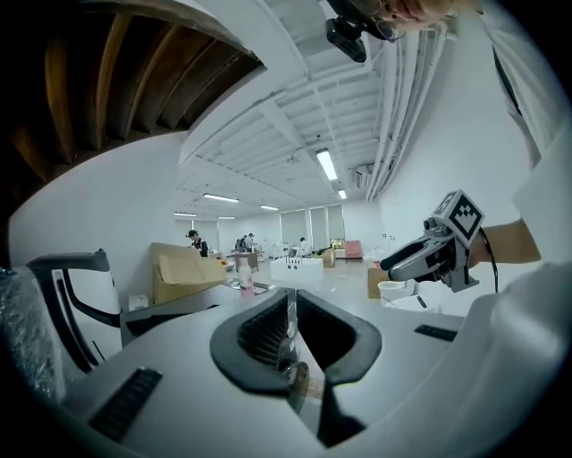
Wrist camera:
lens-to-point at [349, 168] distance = 281 cm.
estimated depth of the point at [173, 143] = 115 cm.
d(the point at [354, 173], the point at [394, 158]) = 113 cm.
